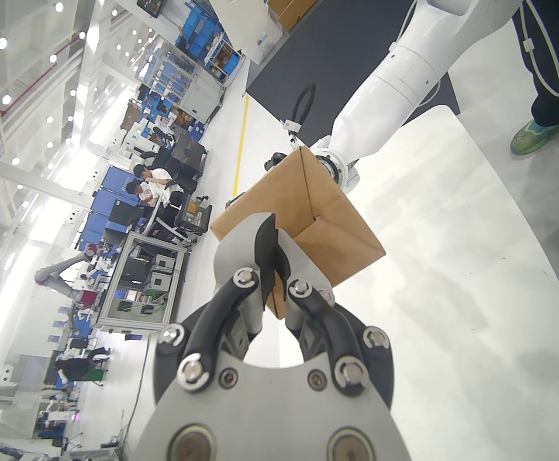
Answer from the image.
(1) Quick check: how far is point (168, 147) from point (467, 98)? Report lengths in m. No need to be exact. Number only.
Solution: 5.1
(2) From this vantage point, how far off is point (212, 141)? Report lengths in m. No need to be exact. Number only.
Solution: 4.9
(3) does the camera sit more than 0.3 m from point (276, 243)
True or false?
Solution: false
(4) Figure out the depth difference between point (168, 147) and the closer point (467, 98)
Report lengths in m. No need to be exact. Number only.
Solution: 3.5
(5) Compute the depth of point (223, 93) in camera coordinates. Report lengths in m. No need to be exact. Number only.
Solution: 5.9
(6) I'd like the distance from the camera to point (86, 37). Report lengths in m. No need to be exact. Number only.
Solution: 5.1
